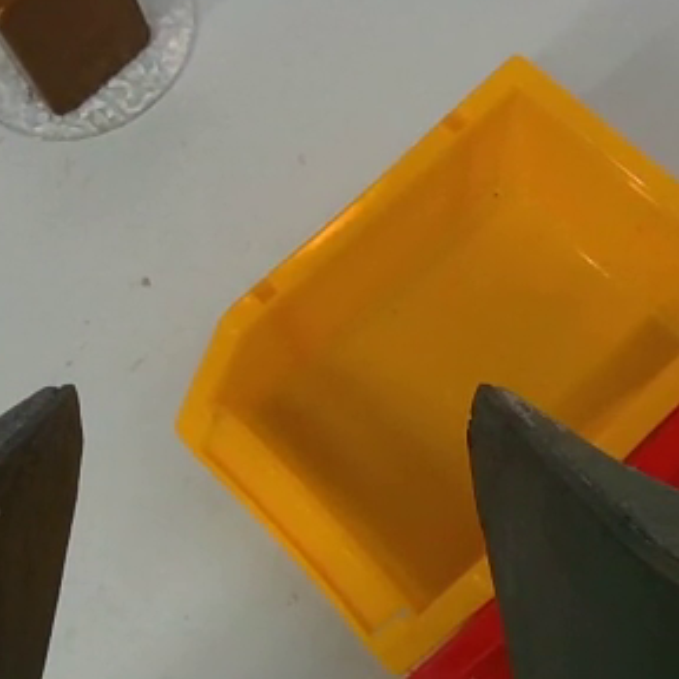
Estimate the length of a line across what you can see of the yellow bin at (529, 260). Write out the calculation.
True span ≈ 18.0 cm
Edges: (279, 537), (646, 161)
Span in pixels = √((646 − 279)² + (537 − 161)²) = 525 px
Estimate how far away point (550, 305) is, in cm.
37.0
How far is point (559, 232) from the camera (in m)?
0.37
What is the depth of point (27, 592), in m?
0.12
